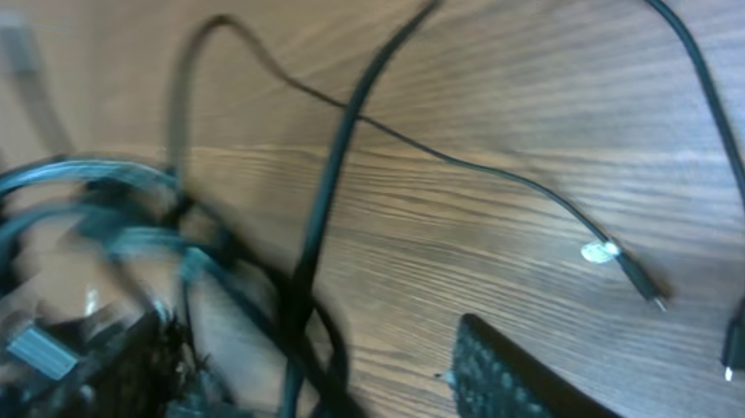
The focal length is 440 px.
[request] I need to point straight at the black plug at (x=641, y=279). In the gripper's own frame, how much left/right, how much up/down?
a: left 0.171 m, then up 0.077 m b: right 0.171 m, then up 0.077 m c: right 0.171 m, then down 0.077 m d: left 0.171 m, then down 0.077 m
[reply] c
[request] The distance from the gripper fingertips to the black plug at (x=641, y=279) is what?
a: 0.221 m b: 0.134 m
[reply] a
